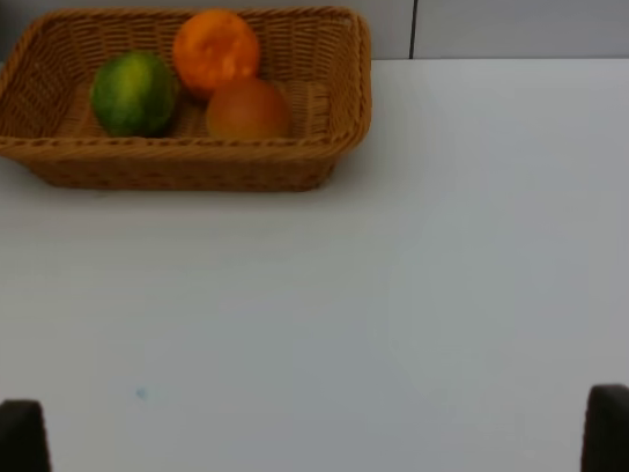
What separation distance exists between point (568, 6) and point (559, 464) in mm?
384

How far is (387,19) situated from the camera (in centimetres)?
59.8

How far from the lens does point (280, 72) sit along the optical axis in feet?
1.95

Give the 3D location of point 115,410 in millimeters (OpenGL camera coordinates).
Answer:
(-113, -99, -392)

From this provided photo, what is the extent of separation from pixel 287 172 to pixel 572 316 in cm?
20.7

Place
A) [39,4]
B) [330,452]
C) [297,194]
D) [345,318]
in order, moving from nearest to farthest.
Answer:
[330,452] → [345,318] → [297,194] → [39,4]

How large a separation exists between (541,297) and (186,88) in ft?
1.02

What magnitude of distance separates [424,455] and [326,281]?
0.13 meters

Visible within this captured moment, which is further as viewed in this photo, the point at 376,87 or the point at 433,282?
the point at 376,87

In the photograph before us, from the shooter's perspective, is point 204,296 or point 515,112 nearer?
point 204,296

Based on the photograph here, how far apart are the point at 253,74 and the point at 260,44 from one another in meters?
0.04

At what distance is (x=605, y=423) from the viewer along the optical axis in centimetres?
11.1

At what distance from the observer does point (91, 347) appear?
42.4cm

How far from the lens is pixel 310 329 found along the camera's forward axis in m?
0.43

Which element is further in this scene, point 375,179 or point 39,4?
point 39,4

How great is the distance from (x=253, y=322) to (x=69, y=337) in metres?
0.12

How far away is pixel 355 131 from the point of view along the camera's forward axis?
1.534ft

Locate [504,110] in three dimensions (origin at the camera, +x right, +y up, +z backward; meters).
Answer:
(0.152, 0.100, -0.570)

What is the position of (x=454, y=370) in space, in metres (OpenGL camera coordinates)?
(0.080, -0.077, -0.402)

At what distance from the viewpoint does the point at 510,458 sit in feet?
1.20

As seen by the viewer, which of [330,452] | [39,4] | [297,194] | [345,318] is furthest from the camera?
[39,4]

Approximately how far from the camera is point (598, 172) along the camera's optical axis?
514 mm

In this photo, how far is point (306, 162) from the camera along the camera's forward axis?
47.4 centimetres
